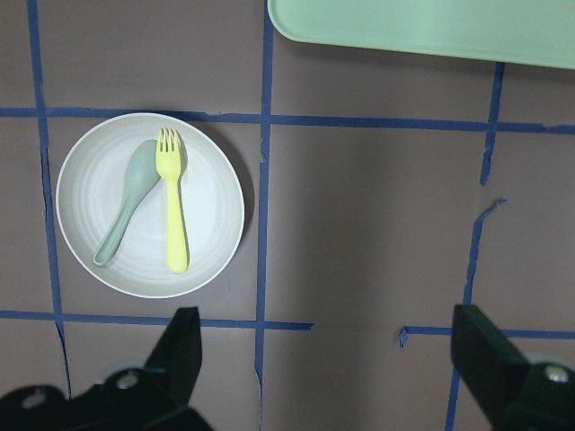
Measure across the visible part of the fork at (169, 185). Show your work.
Real size ≈ 15.8 cm
Edges: (166, 128), (176, 272)
Size in pixels = sqrt((176 - 166)^2 + (272 - 128)^2) = 144 px
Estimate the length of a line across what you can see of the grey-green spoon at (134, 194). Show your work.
Real size ≈ 14.0 cm
Edges: (111, 257), (154, 140)
Size in pixels = sqrt((154 - 111)^2 + (257 - 140)^2) = 125 px
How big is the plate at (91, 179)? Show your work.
Real size ≈ 19.6 cm
Edges: (57, 205), (243, 205)
Size in pixels = 243 - 57 = 186 px
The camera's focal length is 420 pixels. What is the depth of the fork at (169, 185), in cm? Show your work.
Distance = focal length * real size / size in pixels = 420 * 15.8 / 144 = 46.1 cm
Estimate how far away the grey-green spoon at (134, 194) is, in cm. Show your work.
Distance = focal length * real size / size in pixels = 420 * 14.0 / 125 = 47.0 cm
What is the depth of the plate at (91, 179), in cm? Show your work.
Distance = focal length * real size / size in pixels = 420 * 19.6 / 186 = 44.3 cm
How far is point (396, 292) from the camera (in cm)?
48.8
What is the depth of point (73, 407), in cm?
9.8
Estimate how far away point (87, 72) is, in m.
0.44
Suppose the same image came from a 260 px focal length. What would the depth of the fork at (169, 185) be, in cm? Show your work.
Distance = focal length * real size / size in pixels = 260 * 15.8 / 144 = 28.5 cm
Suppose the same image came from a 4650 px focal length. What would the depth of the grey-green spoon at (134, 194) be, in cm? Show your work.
Distance = focal length * real size / size in pixels = 4650 * 14.0 / 125 = 520.8 cm
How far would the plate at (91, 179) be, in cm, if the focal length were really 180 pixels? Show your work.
Distance = focal length * real size / size in pixels = 180 * 19.6 / 186 = 19.0 cm
